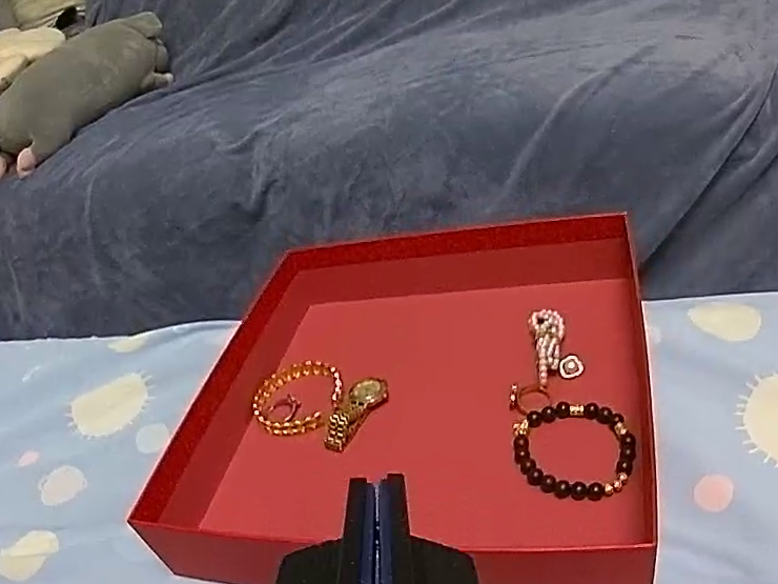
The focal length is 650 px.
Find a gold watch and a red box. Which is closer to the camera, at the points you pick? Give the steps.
Gold watch: at (366, 396), depth ≈ 38.0 cm
Red box: at (430, 315), depth ≈ 43.5 cm
Comparison: 38.0 < 43.5
Closer to the camera: gold watch
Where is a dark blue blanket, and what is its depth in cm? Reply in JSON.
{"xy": [722, 11], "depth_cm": 79.0}
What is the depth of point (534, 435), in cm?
32.8
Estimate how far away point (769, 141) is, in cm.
65.4
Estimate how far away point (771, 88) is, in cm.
65.0
